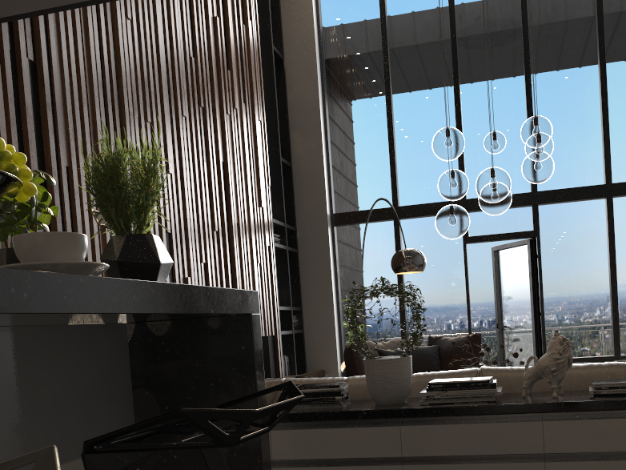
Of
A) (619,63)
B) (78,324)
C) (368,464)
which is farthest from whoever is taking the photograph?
(619,63)

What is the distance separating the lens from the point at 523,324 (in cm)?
879

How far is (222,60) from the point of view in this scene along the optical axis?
6.91 meters

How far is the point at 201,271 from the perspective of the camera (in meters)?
5.89

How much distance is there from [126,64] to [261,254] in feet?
8.81

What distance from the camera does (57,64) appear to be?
433cm

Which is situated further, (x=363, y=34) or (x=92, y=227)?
(x=363, y=34)

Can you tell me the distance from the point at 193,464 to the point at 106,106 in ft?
12.2

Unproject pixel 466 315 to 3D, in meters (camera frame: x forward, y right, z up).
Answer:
(8.79, 1.95, -1.01)

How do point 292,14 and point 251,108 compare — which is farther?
point 292,14

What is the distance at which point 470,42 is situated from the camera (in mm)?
9160

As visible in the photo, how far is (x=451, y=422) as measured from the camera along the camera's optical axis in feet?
9.15

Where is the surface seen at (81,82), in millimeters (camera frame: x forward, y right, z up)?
(4521, -1394, 900)

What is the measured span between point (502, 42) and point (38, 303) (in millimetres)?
8978

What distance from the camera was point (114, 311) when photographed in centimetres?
98

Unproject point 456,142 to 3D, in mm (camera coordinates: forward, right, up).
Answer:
(5152, 1028, 646)

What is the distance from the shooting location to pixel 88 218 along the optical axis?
438 centimetres

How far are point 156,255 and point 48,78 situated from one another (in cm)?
314

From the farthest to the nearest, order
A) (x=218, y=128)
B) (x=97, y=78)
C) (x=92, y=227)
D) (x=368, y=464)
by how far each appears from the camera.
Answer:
(x=218, y=128) > (x=97, y=78) > (x=92, y=227) > (x=368, y=464)

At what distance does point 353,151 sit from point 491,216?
1976 mm

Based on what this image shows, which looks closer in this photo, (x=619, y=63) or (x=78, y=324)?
(x=78, y=324)

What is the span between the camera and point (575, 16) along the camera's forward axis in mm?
8850

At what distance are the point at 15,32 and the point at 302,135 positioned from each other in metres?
5.53
